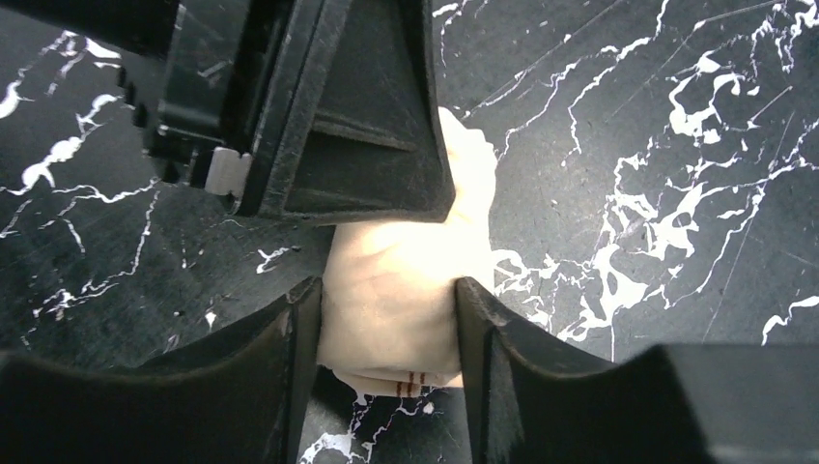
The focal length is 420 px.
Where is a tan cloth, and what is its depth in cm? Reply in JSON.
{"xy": [399, 261], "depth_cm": 13.7}
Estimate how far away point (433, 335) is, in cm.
13.8
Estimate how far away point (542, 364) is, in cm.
6.8
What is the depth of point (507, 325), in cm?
9.5
